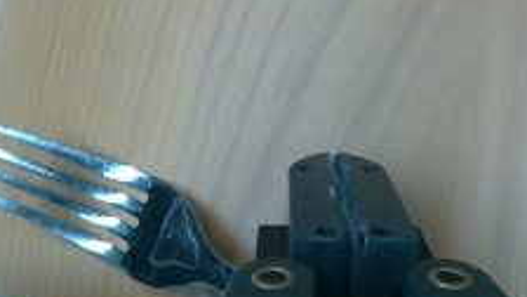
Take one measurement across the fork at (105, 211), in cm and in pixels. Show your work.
Real size ≈ 2.4 cm
Edges: (86, 248), (130, 165)
Apparent size = √((130 − 86)² + (248 − 165)²) = 94 px
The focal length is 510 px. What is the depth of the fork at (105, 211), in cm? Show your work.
Distance from the camera = focal length × real size / apparent size = 510 × 2.4 / 94 = 13.0 cm
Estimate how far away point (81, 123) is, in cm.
13.5
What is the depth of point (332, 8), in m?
0.12
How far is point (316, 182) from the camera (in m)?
0.10
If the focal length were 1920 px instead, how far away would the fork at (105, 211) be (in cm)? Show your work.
Distance from the camera = focal length × real size / apparent size = 1920 × 2.4 / 94 = 49.0 cm
